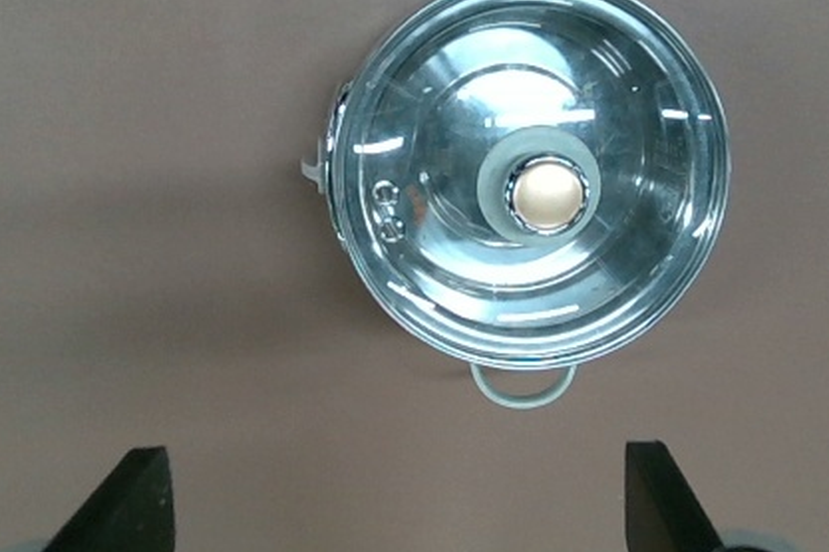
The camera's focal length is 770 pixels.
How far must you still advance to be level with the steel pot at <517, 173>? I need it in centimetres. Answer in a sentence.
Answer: Along the gripper's pointing direction, the steel pot at <517, 173> lies ahead of the fingertips by 25.9 centimetres.
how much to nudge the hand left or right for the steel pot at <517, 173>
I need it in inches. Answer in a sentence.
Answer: The off-center distance of the steel pot at <517, 173> from the gripper centerline is 2.0 inches right.
